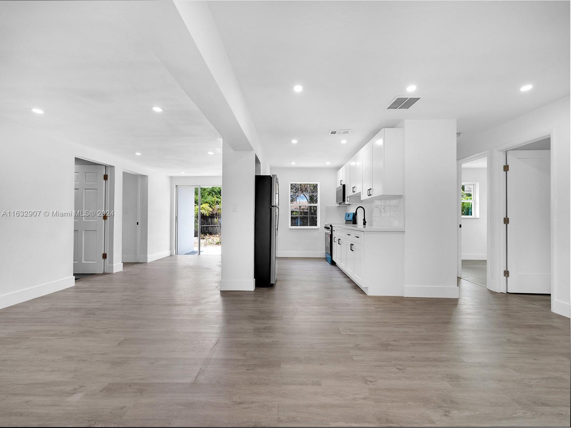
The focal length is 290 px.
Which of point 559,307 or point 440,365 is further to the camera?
point 559,307

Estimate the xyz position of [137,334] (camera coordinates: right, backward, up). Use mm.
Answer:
(-1353, -2670, -1102)

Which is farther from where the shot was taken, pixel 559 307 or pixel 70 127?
pixel 70 127

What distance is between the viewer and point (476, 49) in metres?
2.32

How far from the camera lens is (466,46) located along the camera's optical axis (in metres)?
2.28

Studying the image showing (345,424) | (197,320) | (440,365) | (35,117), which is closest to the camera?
(345,424)

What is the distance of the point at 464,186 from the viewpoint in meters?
8.14

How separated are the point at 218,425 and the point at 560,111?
4.50m

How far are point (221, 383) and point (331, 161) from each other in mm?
5893

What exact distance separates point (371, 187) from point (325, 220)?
3.50 meters

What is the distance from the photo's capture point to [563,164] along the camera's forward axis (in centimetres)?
329

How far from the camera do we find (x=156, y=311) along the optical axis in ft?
11.0

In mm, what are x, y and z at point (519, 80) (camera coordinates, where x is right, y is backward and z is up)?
(2270, -2828, 1298)

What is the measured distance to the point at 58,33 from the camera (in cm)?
201

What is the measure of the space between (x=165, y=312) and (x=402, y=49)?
3.49 meters

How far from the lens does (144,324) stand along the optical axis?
2922mm

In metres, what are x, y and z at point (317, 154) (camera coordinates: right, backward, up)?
(0.70, -6.32, 1.28)

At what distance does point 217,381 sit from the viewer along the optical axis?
1.88 m

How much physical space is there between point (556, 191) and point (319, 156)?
13.1ft

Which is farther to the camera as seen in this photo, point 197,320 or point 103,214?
point 103,214

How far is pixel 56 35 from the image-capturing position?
2.04 metres

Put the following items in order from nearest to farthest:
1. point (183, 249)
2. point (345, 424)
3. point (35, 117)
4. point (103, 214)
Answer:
point (345, 424) → point (35, 117) → point (103, 214) → point (183, 249)

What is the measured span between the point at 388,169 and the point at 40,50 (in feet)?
12.5
